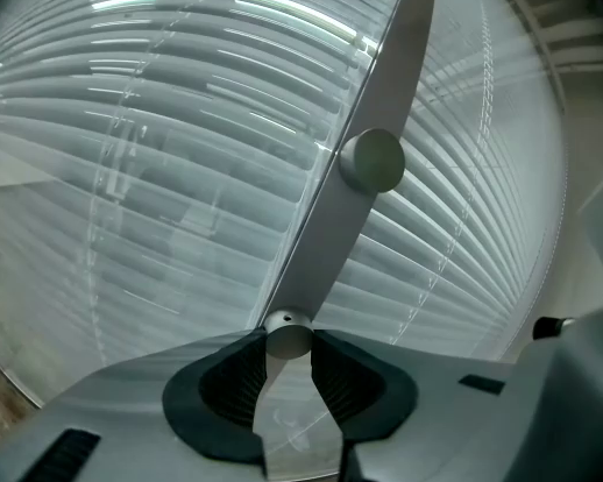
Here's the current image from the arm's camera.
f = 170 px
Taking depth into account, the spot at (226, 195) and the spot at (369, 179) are 0.086 meters apart.
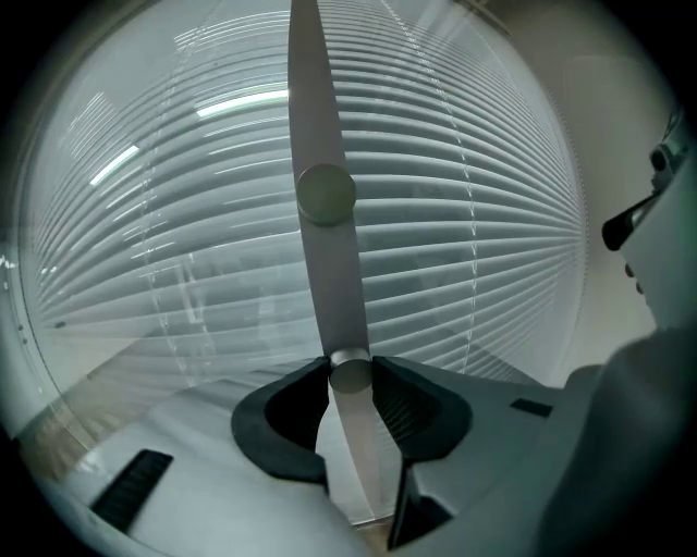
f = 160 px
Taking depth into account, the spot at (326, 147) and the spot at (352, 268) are 0.082 meters apart.
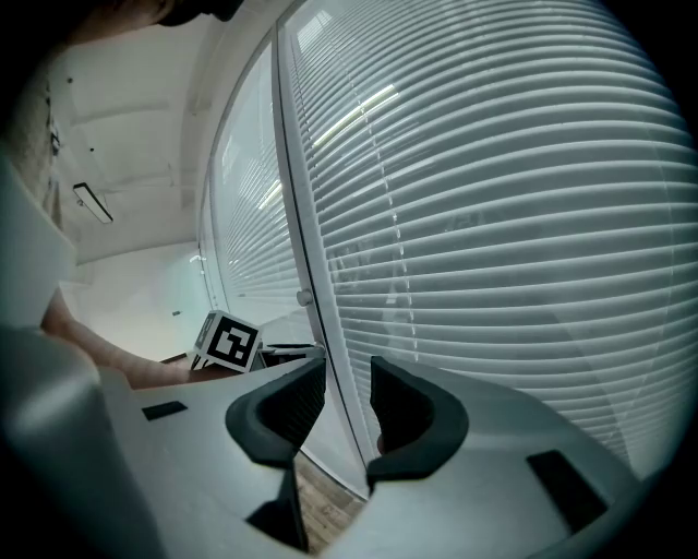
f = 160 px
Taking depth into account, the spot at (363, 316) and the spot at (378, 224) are 0.153 meters apart.
